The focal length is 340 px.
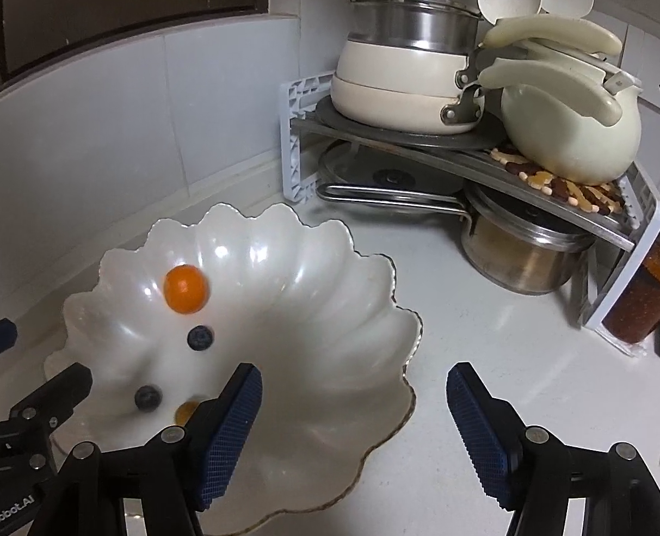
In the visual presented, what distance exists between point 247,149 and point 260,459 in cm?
35.8

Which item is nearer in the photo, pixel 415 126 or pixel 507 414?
pixel 507 414

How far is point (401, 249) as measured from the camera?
37.7 cm

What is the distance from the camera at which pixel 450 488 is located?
18.6cm

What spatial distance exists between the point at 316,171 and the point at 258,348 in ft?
0.829

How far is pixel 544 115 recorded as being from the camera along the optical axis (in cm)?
22.5

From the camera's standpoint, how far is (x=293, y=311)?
29.8 centimetres

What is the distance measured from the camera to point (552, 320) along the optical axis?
0.973ft

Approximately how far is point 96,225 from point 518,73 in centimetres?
42.4

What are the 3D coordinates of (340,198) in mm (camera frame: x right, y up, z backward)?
(10, 68, -324)

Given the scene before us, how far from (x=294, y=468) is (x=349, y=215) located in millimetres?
311

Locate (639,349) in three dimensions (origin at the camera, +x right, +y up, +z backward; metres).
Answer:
(0.346, -0.090, -0.248)

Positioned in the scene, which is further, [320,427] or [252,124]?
[252,124]

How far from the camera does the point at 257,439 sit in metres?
0.211

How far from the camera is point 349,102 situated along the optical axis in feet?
1.019

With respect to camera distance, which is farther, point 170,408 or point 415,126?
point 415,126

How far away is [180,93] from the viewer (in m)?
0.299
